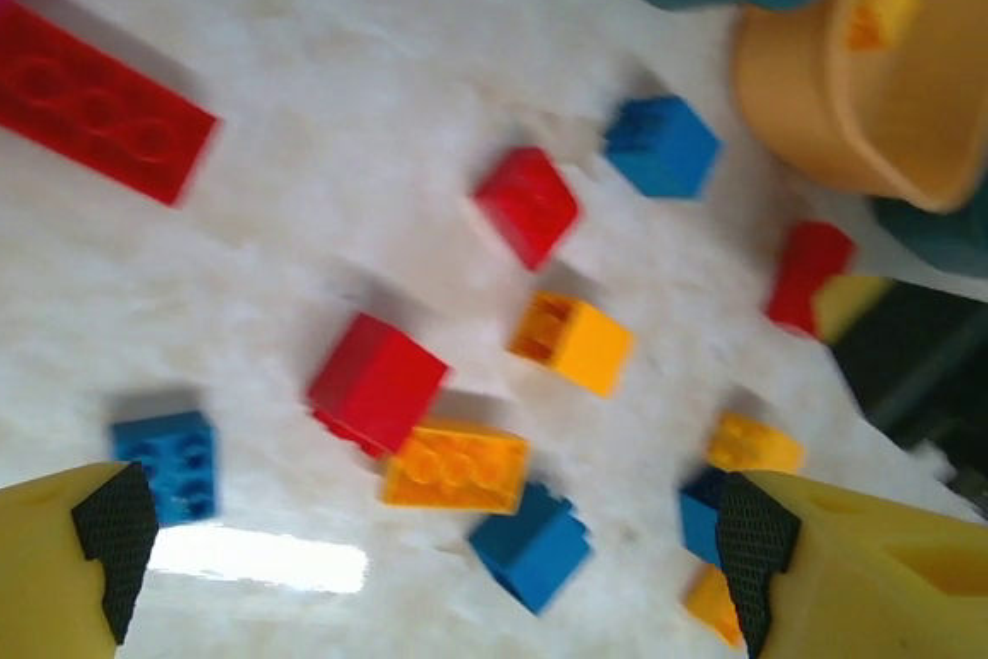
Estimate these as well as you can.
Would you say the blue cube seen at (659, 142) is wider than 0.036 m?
yep
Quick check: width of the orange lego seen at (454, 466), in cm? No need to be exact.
3 cm
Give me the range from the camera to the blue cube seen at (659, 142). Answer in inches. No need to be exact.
12 in
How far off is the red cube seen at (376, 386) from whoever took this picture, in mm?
235 mm
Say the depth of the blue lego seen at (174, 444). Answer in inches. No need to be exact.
8 in
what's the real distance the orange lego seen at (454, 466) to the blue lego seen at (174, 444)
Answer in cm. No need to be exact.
11 cm
